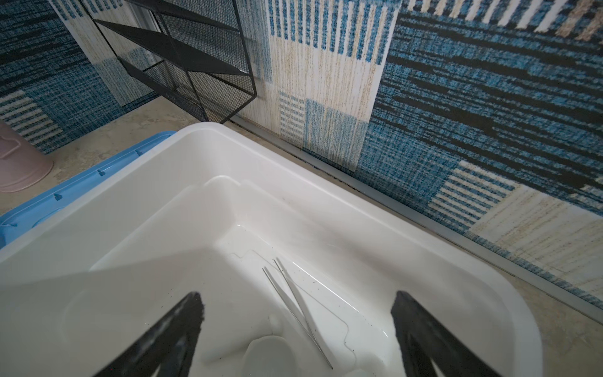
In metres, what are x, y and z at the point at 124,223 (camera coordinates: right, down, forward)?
(-0.176, 0.035, 0.215)

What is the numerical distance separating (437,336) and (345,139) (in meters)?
0.363

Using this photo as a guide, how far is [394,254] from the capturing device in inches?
6.72

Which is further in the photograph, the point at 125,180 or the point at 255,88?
the point at 255,88

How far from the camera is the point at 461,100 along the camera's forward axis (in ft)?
0.853

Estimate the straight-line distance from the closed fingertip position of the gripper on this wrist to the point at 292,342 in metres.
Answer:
0.209

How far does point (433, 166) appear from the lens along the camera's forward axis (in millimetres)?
329

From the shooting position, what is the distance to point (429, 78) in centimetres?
26.7

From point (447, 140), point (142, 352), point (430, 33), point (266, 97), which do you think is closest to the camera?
point (142, 352)

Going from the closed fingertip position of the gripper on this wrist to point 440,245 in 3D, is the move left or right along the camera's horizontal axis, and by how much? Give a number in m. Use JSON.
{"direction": "right", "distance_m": 0.102}

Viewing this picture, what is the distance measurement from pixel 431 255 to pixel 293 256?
0.658 feet

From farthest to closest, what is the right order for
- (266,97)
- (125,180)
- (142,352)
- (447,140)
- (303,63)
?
(266,97), (303,63), (447,140), (125,180), (142,352)

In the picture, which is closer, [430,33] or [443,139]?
[430,33]

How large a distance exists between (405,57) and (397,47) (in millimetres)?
16

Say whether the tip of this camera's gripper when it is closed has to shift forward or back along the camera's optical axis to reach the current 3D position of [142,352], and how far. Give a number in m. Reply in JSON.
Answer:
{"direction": "back", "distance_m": 0.032}

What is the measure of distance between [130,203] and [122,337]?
0.161 m

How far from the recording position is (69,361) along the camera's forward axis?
0.194 metres

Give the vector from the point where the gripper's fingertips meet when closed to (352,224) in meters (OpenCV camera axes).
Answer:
(0.048, -0.019, 0.088)

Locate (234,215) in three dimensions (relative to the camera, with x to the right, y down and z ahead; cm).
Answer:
(-10.2, 4.3, 34.1)

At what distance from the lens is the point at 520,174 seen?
0.872ft

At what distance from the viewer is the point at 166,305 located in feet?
0.954

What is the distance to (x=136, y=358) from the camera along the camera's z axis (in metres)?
0.061

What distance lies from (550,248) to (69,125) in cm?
99.6

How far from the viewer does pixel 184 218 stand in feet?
0.898

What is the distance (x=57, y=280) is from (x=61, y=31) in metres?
0.585

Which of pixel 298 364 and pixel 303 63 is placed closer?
pixel 298 364

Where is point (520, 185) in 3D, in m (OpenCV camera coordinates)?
(0.286, -0.001, 0.273)
